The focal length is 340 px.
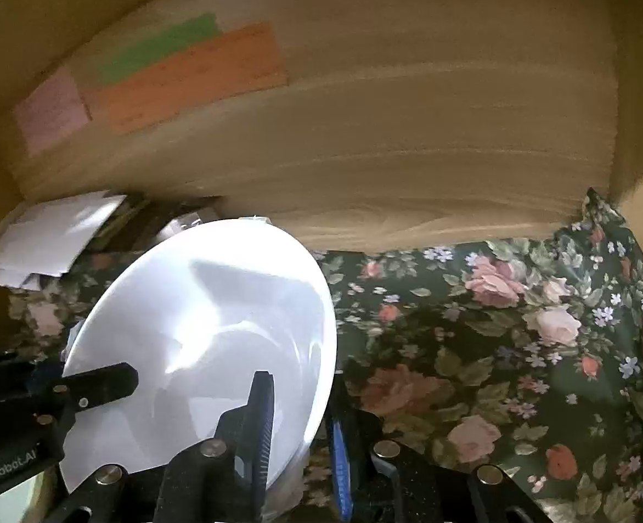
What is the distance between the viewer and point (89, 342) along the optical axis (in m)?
0.15

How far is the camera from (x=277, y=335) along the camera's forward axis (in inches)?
6.20

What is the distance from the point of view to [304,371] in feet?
0.47

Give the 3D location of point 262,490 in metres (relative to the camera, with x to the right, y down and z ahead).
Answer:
(-0.013, 0.054, 0.066)

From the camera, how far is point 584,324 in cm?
24.1

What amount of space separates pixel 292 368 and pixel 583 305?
11.62 inches

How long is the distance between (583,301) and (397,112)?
0.25 m

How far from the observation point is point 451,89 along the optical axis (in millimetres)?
251

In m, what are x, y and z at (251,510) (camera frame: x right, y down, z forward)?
(-0.014, 0.053, 0.057)

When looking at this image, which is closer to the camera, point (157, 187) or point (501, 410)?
point (501, 410)

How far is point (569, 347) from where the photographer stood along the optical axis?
0.23 metres

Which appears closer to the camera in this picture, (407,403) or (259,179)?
(407,403)

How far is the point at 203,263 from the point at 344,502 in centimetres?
13.3

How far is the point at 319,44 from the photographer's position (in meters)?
0.25

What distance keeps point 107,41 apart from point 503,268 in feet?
1.55

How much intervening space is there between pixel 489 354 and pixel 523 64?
0.25m

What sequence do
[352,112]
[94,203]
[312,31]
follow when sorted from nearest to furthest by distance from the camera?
[312,31]
[352,112]
[94,203]

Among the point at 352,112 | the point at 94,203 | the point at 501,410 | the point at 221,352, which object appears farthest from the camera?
the point at 94,203

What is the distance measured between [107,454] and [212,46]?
1.054 feet

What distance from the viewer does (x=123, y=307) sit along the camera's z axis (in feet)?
0.53

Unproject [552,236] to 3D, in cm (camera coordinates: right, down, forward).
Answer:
(25.0, -3.5, 30.6)

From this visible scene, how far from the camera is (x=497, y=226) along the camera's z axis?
321 millimetres

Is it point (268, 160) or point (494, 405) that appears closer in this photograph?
point (494, 405)
